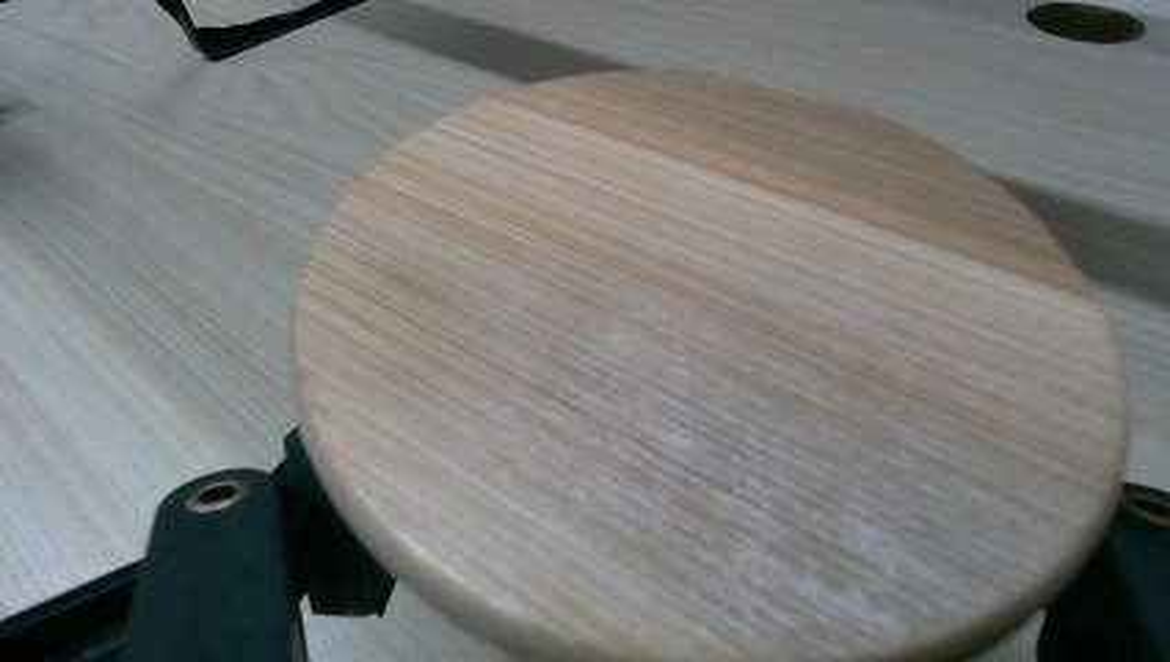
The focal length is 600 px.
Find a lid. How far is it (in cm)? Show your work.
Position in the image: (705, 373)
Edges: (296, 366), (1118, 366)
Span in the image = 1118 − 296 = 822 px
Real span ≈ 9.4 cm
Depth = focal length × real span / span in the image = 600 × 9.4 / 822 = 6.9 cm
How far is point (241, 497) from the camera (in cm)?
7.3
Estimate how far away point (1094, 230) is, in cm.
19.3
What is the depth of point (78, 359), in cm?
17.3
